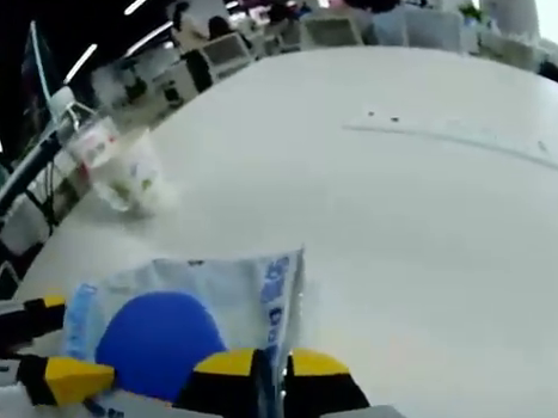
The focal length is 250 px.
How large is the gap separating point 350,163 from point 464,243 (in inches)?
4.78

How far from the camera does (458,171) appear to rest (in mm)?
179

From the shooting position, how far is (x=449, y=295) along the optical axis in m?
0.114

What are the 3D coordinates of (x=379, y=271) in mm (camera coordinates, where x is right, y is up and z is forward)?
(60, -36, 139)

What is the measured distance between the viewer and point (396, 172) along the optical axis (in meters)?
0.197

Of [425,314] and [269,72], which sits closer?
[425,314]

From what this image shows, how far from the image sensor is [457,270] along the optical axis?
12.2 cm

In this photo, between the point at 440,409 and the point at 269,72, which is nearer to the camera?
the point at 440,409

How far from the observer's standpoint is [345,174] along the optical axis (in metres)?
0.211

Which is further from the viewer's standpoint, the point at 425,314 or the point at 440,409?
the point at 425,314

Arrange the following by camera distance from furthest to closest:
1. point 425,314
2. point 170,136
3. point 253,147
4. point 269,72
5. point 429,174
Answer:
point 269,72
point 170,136
point 253,147
point 429,174
point 425,314

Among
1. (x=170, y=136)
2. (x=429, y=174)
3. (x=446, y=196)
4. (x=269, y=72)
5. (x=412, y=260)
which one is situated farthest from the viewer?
(x=269, y=72)

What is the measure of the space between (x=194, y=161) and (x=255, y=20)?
3387mm

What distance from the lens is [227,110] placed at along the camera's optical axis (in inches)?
17.20

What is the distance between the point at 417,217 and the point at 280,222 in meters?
0.101

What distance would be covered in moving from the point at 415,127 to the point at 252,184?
0.620 ft

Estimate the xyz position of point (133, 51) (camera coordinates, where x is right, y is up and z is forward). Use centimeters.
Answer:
(-290.7, 337.2, 385.7)

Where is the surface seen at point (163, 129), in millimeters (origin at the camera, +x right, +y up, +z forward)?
(-251, 181, 499)

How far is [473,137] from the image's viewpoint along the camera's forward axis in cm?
20.7

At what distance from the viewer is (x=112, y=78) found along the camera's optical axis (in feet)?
12.959

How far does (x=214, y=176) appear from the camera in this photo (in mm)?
269

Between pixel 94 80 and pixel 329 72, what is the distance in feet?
18.606

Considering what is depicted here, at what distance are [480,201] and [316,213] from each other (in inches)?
5.32
